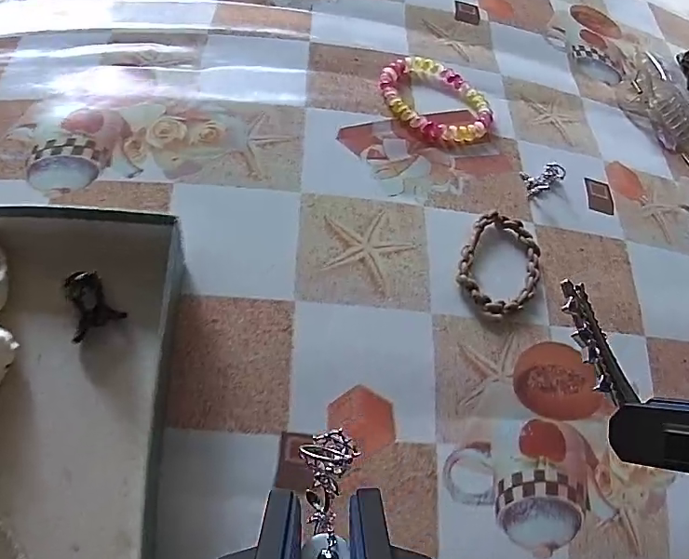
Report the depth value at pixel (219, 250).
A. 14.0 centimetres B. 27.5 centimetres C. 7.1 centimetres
B.
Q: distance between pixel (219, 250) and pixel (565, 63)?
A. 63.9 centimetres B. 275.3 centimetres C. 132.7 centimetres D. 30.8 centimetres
D.
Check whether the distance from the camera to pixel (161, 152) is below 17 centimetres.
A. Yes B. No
B.
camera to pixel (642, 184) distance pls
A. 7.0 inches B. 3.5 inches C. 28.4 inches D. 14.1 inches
D.
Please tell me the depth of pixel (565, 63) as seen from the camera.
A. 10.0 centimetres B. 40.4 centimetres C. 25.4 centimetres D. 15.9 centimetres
B.
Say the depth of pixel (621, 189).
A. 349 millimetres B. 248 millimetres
A.
